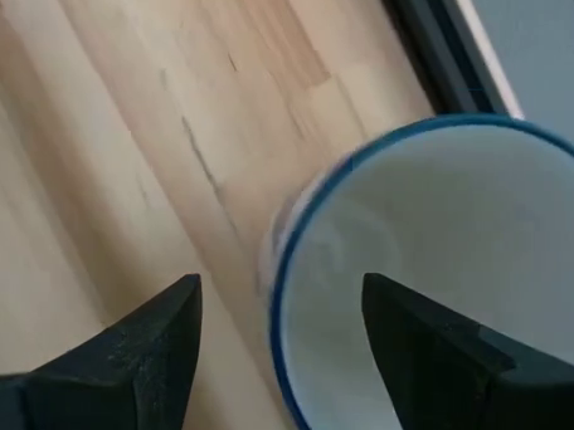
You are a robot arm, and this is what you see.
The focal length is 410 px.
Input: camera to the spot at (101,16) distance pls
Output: 18.4 cm.
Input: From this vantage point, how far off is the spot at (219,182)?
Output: 19.4 cm.
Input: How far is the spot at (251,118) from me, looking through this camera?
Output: 19.7 cm.
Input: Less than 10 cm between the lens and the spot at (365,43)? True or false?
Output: False.
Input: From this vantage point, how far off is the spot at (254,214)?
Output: 19.7 cm.
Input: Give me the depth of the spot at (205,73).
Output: 19.3 cm.
